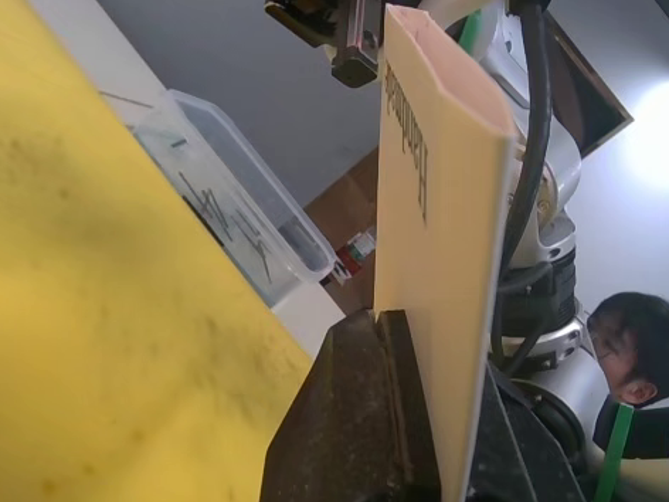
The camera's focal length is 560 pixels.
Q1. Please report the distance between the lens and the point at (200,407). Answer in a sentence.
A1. From where the picture was taken, the point at (200,407) is about 11.0 in away.

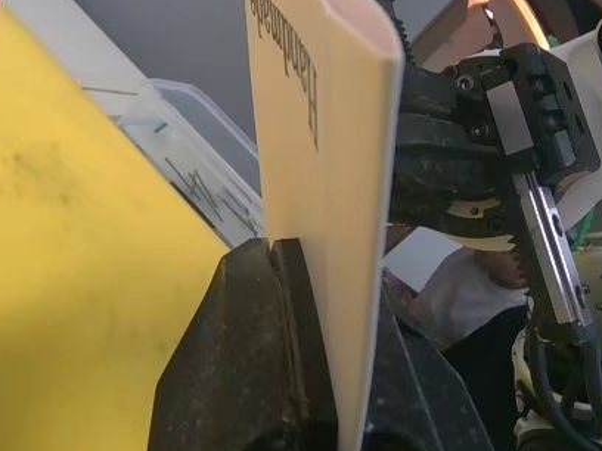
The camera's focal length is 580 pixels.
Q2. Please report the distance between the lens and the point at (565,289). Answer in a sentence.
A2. From where the picture was taken, the point at (565,289) is about 6.3 in away.

